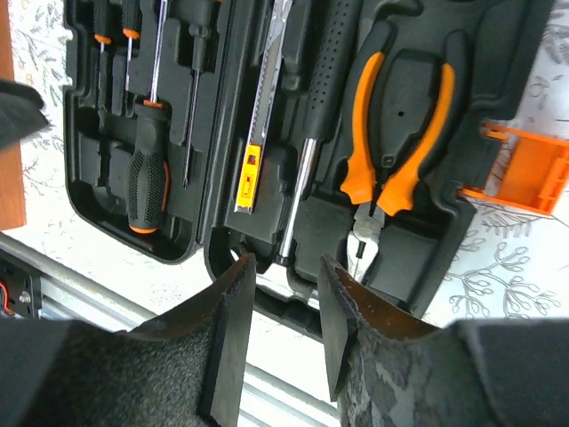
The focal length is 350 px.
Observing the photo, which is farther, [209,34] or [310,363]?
[310,363]

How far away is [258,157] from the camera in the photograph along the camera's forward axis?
20.9cm

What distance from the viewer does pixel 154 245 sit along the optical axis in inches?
10.68

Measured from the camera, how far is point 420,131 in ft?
0.584

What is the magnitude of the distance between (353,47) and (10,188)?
38.6cm

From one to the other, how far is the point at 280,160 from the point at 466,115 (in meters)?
0.102

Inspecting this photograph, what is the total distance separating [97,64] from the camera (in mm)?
260

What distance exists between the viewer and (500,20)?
14.8cm

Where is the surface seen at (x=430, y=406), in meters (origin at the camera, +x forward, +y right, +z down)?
(0.039, 0.016, 0.021)

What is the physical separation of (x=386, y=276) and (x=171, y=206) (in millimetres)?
169

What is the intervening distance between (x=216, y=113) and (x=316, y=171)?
72 mm

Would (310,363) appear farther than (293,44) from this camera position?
Yes

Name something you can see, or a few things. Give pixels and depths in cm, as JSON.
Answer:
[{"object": "black-handled hammer", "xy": [322, 108], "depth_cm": 19.4}, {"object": "utility knife", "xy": [256, 133], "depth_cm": 21.1}, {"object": "stubby screwdriver", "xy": [148, 173], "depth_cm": 24.9}]

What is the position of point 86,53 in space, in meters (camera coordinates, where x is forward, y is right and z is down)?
(0.256, -0.150, -0.122)

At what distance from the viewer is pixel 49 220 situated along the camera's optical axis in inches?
14.69

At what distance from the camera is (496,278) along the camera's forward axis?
0.636 ft

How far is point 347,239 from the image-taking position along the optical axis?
0.203 m

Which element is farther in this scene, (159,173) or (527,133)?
(159,173)
